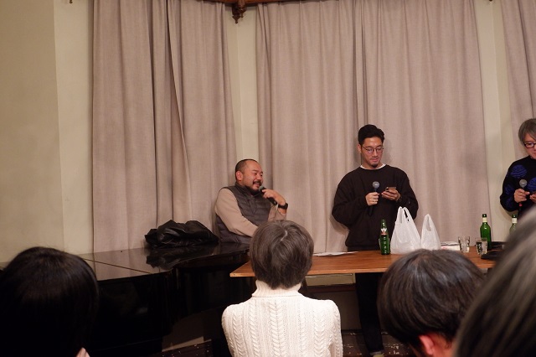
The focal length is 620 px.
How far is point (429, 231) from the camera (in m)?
4.178
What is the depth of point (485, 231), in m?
4.146
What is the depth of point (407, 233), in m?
4.132
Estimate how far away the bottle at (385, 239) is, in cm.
420.2
